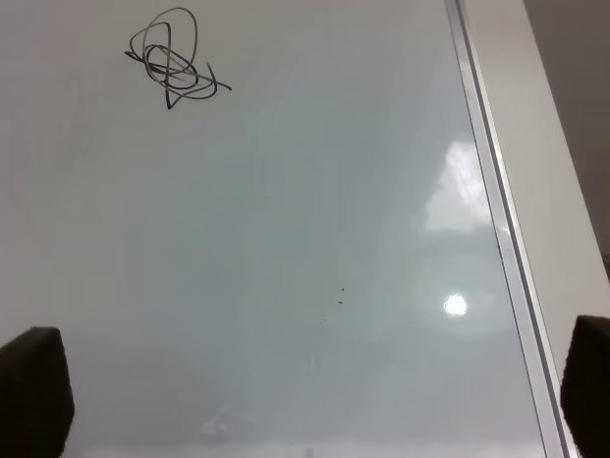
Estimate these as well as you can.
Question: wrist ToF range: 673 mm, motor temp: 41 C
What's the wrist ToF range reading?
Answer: The wrist ToF reads 673 mm.

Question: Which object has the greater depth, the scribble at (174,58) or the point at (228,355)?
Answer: the scribble at (174,58)

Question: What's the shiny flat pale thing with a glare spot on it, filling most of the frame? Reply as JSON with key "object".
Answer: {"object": "glossy whiteboard-like surface"}

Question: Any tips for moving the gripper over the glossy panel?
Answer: Go lightly, don't scratch it.

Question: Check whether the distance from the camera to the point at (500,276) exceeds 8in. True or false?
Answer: true

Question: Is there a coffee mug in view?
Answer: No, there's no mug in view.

